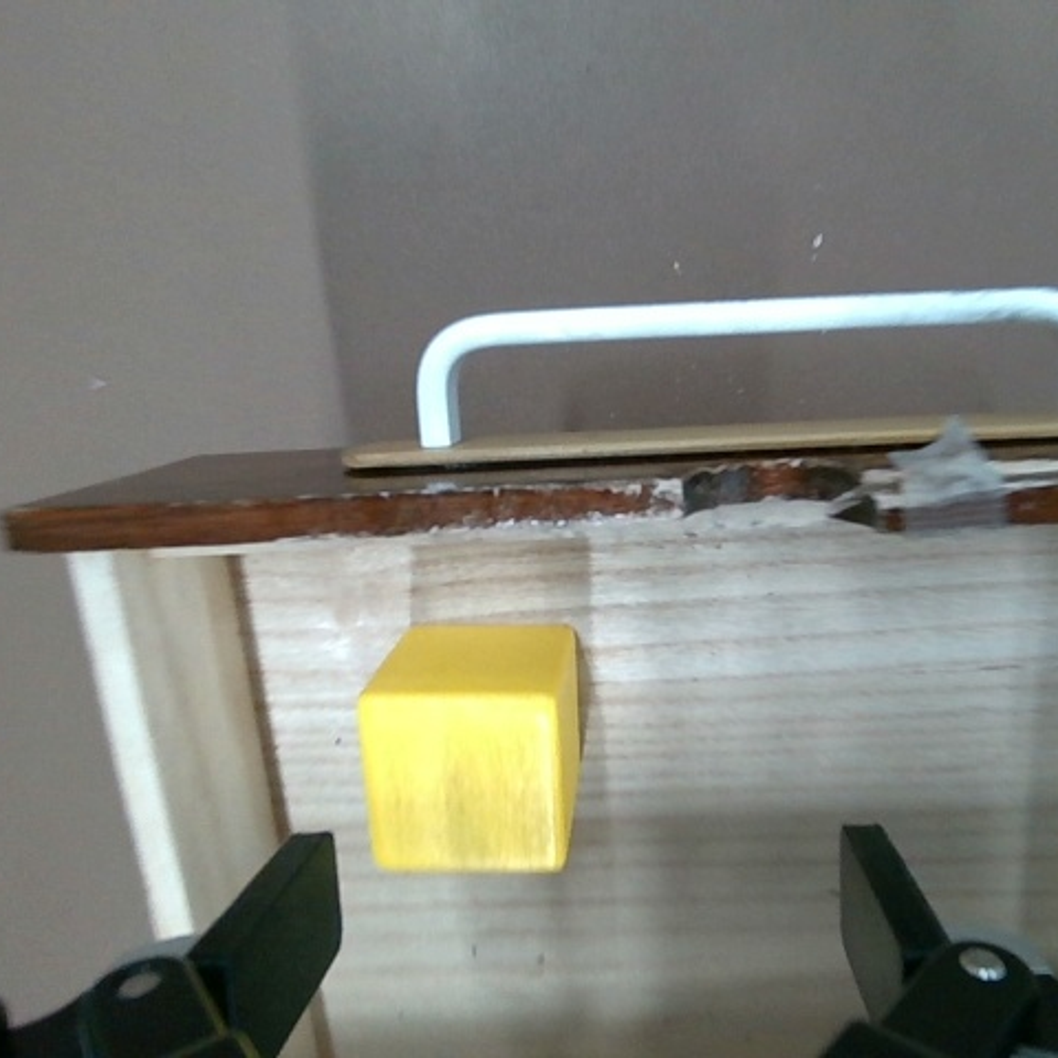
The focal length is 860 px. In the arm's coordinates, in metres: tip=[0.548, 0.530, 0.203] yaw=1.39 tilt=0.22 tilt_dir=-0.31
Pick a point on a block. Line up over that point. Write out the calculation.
Block: pixel (472, 748)
Going straight down, the gripper lands at: (613, 650)
Error right in the image ≈ -0.029 m
Error up in the image ≈ 0.003 m
Image right, in the arm's axes = (cos(yaw), sin(yaw)) = (cos(1.39), sin(1.39)) = (0.180, 0.984)
Image up, in the arm's axes = (-sin(yaw), cos(yaw)) = (-0.984, 0.180)
Move = error right × image right + error up × image up = -0.029 × (0.180, 0.984) + 0.003 × (-0.984, 0.180) = (-0.008, -0.028) m
Target = tip + move = (0.548, 0.530) + (-0.008, -0.028) = (0.540, 0.502) m
Distance to move = √((-0.008)² + (-0.028)²) = 0.029 m
Lined up before the move (within 0.02 m)? 0.029 ≥ 0.02, so no
